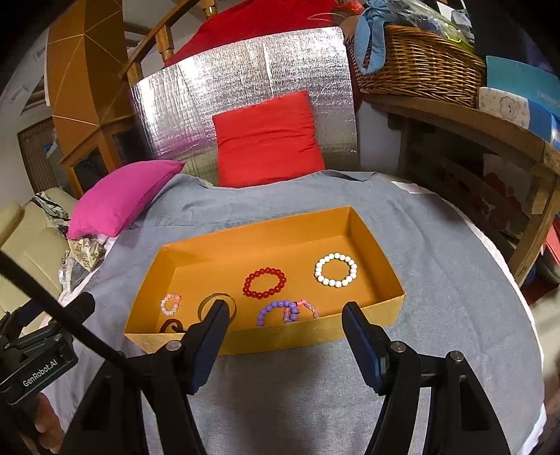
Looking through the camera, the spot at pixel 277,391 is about 20.6 cm away.
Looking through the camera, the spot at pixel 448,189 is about 67.1 cm away.
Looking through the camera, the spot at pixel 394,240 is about 35.2 cm away.
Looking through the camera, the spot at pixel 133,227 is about 55.1 cm away.
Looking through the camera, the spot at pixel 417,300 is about 25.7 cm away.
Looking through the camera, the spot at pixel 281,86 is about 71.6 cm away.
